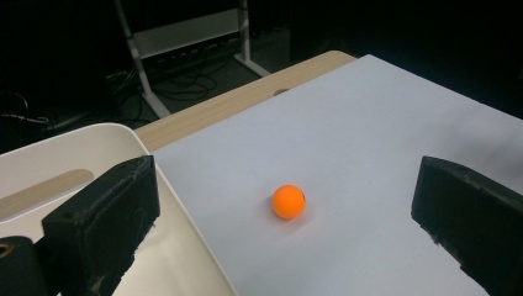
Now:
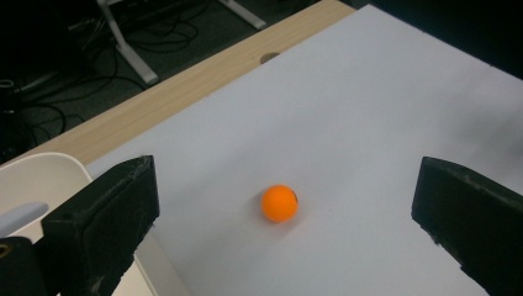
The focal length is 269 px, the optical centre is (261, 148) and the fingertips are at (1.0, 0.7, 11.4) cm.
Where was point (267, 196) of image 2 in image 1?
[277, 195]
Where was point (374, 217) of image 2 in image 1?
[377, 219]
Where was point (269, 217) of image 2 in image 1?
[279, 214]
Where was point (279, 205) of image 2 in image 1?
[288, 202]
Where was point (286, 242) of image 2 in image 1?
[295, 238]
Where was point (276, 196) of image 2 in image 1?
[286, 194]
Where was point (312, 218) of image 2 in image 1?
[319, 219]
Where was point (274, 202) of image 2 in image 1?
[284, 200]
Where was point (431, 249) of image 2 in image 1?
[431, 251]
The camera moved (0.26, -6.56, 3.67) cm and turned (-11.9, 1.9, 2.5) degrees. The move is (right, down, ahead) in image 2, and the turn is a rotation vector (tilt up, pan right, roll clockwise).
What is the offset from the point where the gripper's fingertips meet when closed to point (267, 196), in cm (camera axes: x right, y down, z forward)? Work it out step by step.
In image 1: (277, 195)
Lens distortion: small
Corrected for the turn = (277, 195) rotated by (11.9, -1.9, -2.5) degrees = (269, 138)
Shift in y = 138 - 196 = -58 px
Pixels from centre = 138 - 148 = -10 px
Depth = (focal length × move down - pixels from centre × move ahead) / shift = (269 × (-6.56) - (-10) × 3.67) / (-58) = (-1764.64 - (-36.7)) / (-58) = -1727.94 / (-58) = 29.8 cm
Right of the camera = (x - centre x) × depth / focal length = (267 - 261) × 29.8 / 269 = 0.7 cm
Down from the camera = (y - centre y) × depth / focal length = (196 - 148) × 29.8 / 269 = 5.3 cm
From the fingertips = (right, down, depth) - fingertips = (0.7, 5.3, 29.8) - (1.0, 0.7, 11.4) = (-0.3, 4.6, 18.4) cm
Between the fingers? no
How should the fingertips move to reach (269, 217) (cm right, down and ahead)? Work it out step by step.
In image 1: (279, 214)
Lens distortion: small
Corrected for the turn = (279, 214) rotated by (11.9, -1.9, -2.5) degrees = (271, 156)
Shift in y = 156 - 217 = -61 px
Pixels from centre = 156 - 148 = 8 px
Depth = (focal length × move down - pixels from centre × move ahead) / shift = (269 × (-6.56) - 8 × 3.67) / (-61) = (-1764.64 - 29.36) / (-61) = -1794 / (-61) = 29.4 cm
Right of the camera = (x - centre x) × depth / focal length = (269 - 261) × 29.4 / 269 = 0.9 cm
Down from the camera = (y - centre y) × depth / focal length = (217 - 148) × 29.4 / 269 = 7.5 cm
From the fingertips = (right, down, depth) - fingertips = (0.9, 7.5, 29.4) - (1.0, 0.7, 11.4) = (-0.1, 6.8, 18.0) cm
Between the fingers? no
